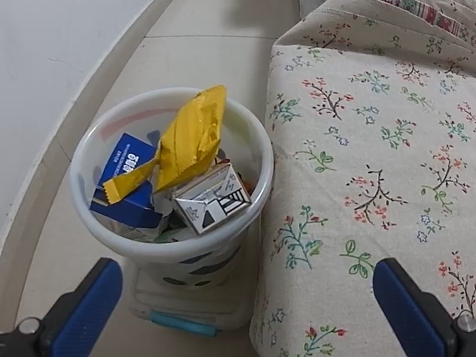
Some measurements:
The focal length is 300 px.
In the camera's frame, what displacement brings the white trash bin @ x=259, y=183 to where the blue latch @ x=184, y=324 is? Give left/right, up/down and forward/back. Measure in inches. 3.5 left, 7.0 down, 3.6 forward
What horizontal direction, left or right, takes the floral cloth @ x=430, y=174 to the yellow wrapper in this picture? left
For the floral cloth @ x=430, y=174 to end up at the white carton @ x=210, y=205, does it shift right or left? left
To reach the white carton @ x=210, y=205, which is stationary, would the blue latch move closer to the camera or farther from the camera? closer
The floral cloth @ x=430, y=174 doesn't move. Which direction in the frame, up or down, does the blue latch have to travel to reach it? up
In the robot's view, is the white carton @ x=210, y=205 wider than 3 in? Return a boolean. False
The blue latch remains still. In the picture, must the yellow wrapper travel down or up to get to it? down
